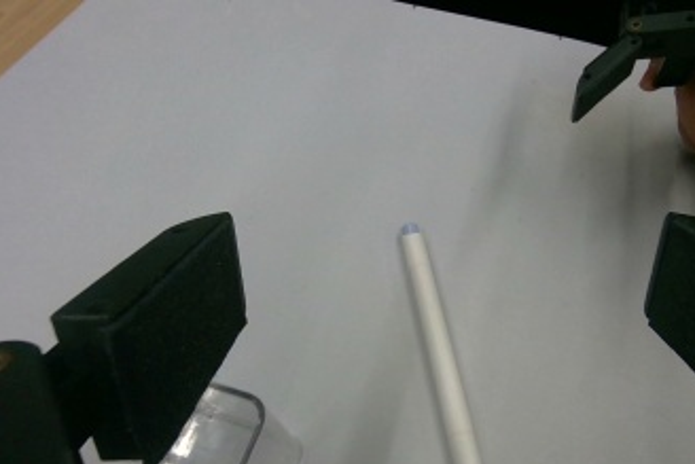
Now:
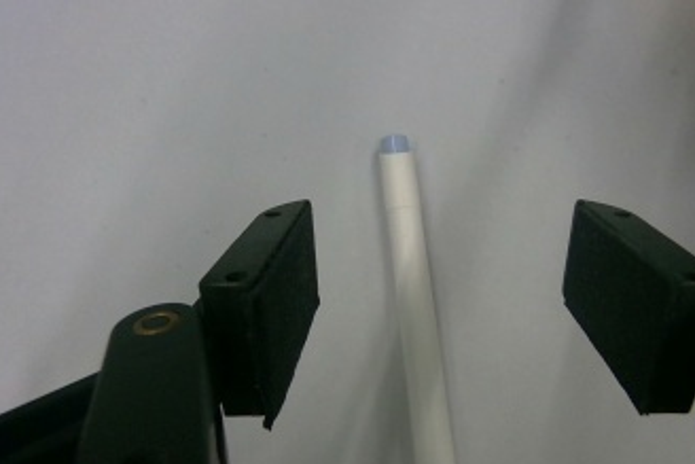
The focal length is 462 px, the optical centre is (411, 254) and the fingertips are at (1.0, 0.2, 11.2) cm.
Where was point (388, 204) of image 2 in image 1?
[410, 265]
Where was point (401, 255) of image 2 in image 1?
[421, 297]
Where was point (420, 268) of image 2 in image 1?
[435, 302]
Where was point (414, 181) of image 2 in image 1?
[424, 250]
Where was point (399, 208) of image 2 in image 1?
[416, 266]
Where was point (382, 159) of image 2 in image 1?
[403, 239]
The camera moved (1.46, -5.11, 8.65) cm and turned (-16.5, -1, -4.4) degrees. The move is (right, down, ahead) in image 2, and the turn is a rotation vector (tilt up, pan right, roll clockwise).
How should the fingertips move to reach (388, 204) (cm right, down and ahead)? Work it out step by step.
Match in image 1: (410, 265)
Lens distortion: small
Without the rotation = (410, 265) rotated by (16.5, 1, 4.4) degrees = (423, 129)
Shift in y = 129 - 204 = -75 px
Pixels from centre = 129 - 254 = -125 px
Depth = (focal length × move down - pixels from centre × move ahead) / shift = (462 × (-5.11) - (-125) × 8.65) / (-75) = (-2360.82 - (-1081.25)) / (-75) = -1279.57 / (-75) = 17.1 cm
Right of the camera = (x - centre x) × depth / focal length = (388 - 411) × 17.1 / 462 = -0.9 cm
Down from the camera = (y - centre y) × depth / focal length = (204 - 254) × 17.1 / 462 = -1.9 cm
From the fingertips = (right, down, depth) - fingertips = (-0.9, -1.9, 17.1) - (1.0, 0.2, 11.2) = (-1.9, -2.1, 5.9) cm
Between the fingers? no
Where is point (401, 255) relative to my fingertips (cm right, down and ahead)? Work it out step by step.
Match in image 1: (421, 297)
Lens distortion: small
Without the rotation = (421, 297) rotated by (16.5, 1, 4.4) degrees = (431, 164)
Shift in y = 164 - 255 = -91 px
Pixels from centre = 164 - 254 = -90 px
Depth = (focal length × move down - pixels from centre × move ahead) / shift = (462 × (-5.11) - (-90) × 8.65) / (-91) = (-2360.82 - (-778.5)) / (-91) = -1582.32 / (-91) = 17.4 cm
Right of the camera = (x - centre x) × depth / focal length = (401 - 411) × 17.4 / 462 = -0.4 cm
Down from the camera = (y - centre y) × depth / focal length = (255 - 254) × 17.4 / 462 = 0.0 cm
From the fingertips = (right, down, depth) - fingertips = (-0.4, 0.0, 17.4) - (1.0, 0.2, 11.2) = (-1.4, -0.2, 6.2) cm
Between the fingers? no
